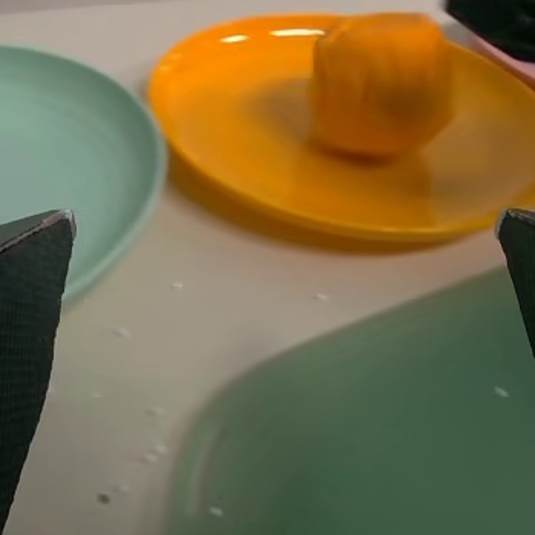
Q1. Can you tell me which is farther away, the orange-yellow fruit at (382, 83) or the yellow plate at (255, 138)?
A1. the yellow plate

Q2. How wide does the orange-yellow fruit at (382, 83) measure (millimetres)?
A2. 60 mm

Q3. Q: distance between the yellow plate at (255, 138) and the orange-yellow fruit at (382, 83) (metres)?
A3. 0.067 m

